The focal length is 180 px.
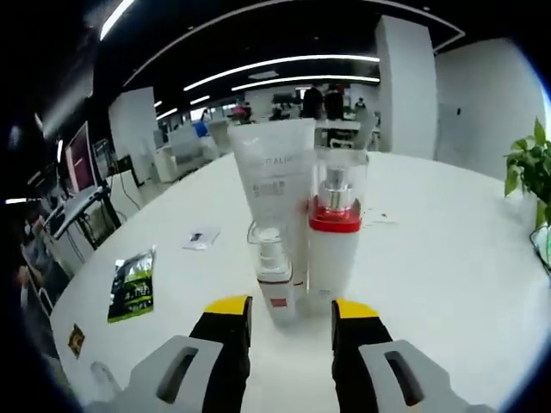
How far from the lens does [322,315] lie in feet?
0.59

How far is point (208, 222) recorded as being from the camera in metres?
0.36

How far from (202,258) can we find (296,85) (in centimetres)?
486.8

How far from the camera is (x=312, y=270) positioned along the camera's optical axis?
144mm

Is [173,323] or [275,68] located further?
[275,68]

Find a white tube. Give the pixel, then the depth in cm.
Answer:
[274, 176], 12.2 cm

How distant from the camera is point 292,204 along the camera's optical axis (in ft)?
0.43

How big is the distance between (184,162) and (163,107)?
10.073 feet

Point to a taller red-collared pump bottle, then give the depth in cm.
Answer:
[332,241], 12.1 cm

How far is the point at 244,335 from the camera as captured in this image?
6.7 centimetres

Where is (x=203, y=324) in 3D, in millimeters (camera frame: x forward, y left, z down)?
(65, 37, 49)

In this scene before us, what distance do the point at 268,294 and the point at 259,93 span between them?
5.08m

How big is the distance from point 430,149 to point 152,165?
205.56 inches

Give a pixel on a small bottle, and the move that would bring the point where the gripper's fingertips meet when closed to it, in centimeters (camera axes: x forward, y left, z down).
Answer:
(271, 274), offset (0.1, 2.2, -1.2)

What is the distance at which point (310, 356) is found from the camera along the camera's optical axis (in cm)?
14.1

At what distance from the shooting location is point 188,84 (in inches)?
133.47

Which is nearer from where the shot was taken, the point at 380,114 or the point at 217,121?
the point at 217,121

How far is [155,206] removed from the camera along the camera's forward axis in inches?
18.71

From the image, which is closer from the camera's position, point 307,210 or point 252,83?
point 307,210

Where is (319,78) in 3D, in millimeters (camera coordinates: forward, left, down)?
(3545, -824, -3409)
